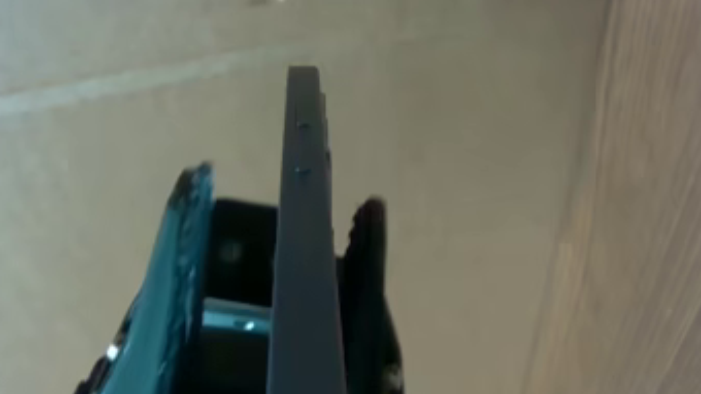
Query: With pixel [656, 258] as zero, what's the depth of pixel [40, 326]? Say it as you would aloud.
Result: nine centimetres
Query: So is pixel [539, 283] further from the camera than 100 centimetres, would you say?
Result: no
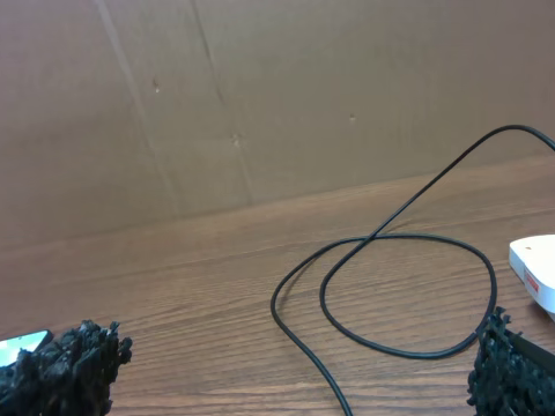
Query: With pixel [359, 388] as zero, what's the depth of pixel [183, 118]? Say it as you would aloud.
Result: thirty-three centimetres
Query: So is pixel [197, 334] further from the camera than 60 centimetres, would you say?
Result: no
